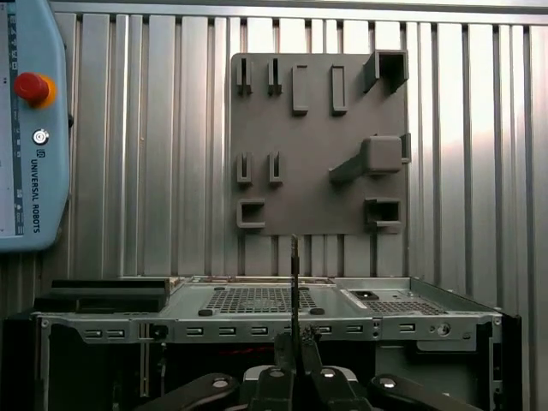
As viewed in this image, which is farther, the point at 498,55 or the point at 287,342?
the point at 498,55

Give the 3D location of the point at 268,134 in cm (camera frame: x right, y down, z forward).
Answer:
(-0.5, -8.9, 40.2)

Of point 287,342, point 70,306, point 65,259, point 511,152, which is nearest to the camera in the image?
point 287,342

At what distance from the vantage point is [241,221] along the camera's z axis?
0.362 m

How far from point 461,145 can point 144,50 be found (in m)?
0.405

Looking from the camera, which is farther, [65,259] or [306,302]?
[65,259]

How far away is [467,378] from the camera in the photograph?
25.0cm

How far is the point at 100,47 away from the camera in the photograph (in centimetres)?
40.2

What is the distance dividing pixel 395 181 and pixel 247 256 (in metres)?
0.198

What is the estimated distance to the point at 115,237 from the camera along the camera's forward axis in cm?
39.5

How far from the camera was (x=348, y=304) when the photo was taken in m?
0.274

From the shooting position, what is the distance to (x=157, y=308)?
0.811 ft

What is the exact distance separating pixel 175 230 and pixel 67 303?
0.164 m

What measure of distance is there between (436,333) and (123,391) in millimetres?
334

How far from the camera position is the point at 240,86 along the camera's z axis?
0.384 m

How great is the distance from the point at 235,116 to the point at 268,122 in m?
0.039

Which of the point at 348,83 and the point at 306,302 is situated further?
the point at 348,83

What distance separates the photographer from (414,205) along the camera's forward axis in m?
0.410

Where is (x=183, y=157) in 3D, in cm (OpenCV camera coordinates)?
(-10.5, -6.2, 40.2)

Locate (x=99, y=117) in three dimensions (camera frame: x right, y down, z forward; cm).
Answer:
(-20.5, -10.9, 39.9)

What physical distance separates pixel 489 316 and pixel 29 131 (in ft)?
1.524

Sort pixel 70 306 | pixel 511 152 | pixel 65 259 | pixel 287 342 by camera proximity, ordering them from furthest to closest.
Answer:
pixel 511 152
pixel 65 259
pixel 70 306
pixel 287 342

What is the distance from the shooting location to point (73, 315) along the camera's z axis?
0.235 meters
